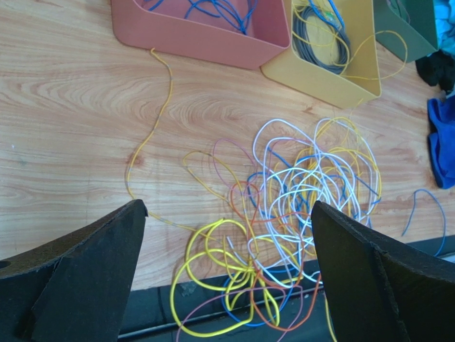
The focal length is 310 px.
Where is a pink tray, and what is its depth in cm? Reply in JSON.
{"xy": [200, 37], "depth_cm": 30.4}
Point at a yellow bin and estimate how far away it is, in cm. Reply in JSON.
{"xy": [346, 91], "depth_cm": 43.4}
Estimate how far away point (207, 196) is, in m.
0.326
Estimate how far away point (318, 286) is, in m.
0.391
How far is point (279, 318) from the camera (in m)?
0.346
